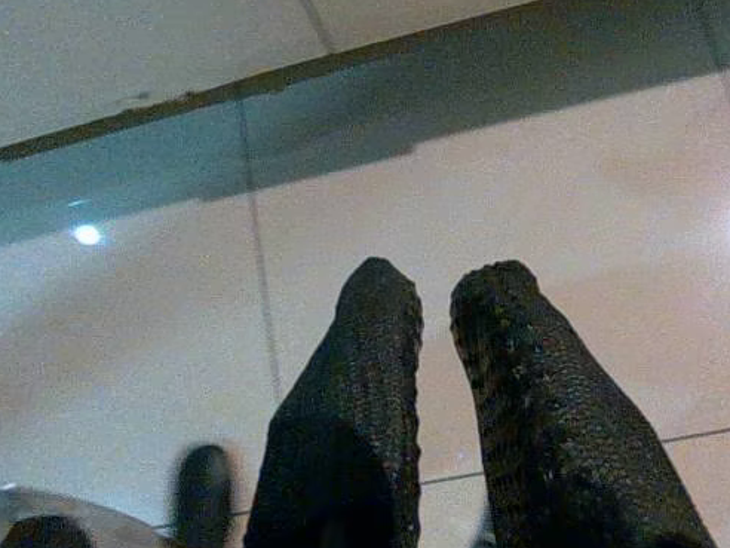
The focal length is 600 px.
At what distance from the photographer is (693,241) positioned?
603 mm

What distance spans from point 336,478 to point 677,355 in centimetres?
62.2

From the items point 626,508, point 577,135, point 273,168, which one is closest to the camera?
point 626,508

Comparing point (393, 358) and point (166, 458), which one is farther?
point (166, 458)

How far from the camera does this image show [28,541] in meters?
0.30

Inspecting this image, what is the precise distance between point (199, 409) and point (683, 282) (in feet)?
1.79

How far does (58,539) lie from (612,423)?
0.32 metres

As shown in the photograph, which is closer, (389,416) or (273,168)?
(389,416)

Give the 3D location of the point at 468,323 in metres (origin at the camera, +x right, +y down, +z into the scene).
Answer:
(0.016, 0.008, 0.093)

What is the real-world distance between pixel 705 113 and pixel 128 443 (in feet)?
2.46

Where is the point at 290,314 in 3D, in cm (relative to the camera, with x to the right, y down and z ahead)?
(-8.6, 4.5, 69.6)

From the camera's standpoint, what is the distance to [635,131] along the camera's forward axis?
24.90 inches

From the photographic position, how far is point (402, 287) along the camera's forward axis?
90mm

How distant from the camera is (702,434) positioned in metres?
0.57

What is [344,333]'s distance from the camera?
3.02 inches

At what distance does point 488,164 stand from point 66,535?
0.52m

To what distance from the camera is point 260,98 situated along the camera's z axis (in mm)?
751

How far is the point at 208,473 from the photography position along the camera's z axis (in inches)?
26.43

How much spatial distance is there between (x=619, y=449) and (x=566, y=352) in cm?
1.4

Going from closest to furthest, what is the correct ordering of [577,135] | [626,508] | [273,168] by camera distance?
[626,508], [577,135], [273,168]

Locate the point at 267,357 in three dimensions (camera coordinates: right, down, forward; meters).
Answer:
(-0.110, 0.094, 0.693)

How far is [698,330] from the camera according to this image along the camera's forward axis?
0.59 metres

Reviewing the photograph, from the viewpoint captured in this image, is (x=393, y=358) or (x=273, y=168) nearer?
(x=393, y=358)
